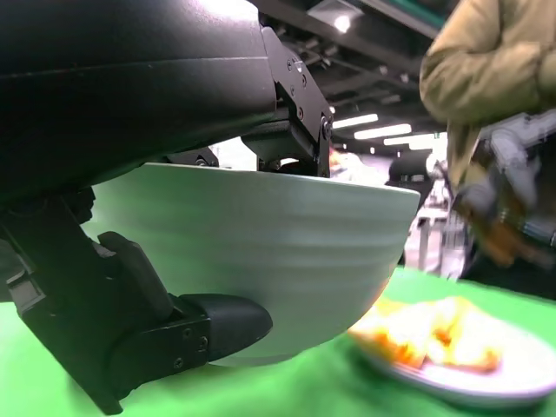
camera-nearest of the point at column 432, row 162 and the tan jacket located at column 486, row 87: tan jacket located at column 486, row 87
viewer distance to the point at column 498, row 80 (meters): 0.65
camera depth of the point at column 430, row 14 (meters): 3.86
the point at column 26, row 364 distance to camera (meters): 0.32
distance camera to the point at column 258, row 392 (meters): 0.30
the point at column 401, row 273 compared to the point at column 305, row 39, nearer: point at column 401, row 273
